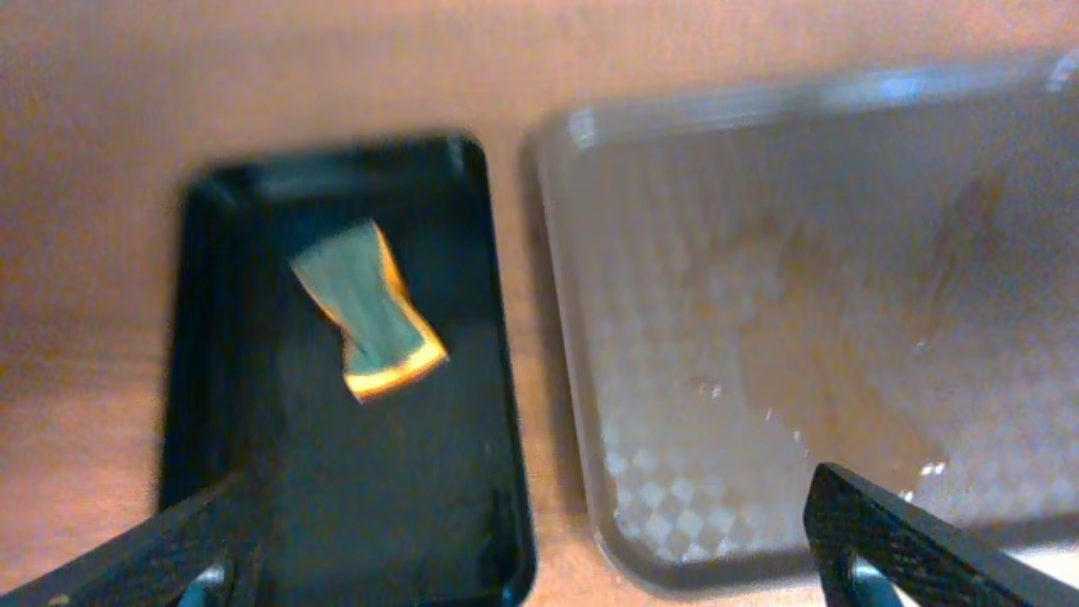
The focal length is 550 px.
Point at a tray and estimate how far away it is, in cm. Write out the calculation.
Position in the image: (398, 504)
Edge pixels: (167, 408), (508, 365)
Size in the image = sqrt((508 - 167)**2 + (408 - 365)**2) = 344 px
Physical size ~ 18.7 cm
Distance = focal length * physical size / size in the image = 550 * 18.7 / 344 = 29.9 cm
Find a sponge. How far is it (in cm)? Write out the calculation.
Position in the image: (346, 268)
Edge pixels: (330, 236), (404, 384)
Size in the image = sqrt((404 - 330)**2 + (384 - 236)**2) = 165 px
Physical size ~ 9.9 cm
Distance = focal length * physical size / size in the image = 550 * 9.9 / 165 = 33.0 cm
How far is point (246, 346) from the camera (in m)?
0.335
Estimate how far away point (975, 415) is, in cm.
30.9
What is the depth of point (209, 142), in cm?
38.9
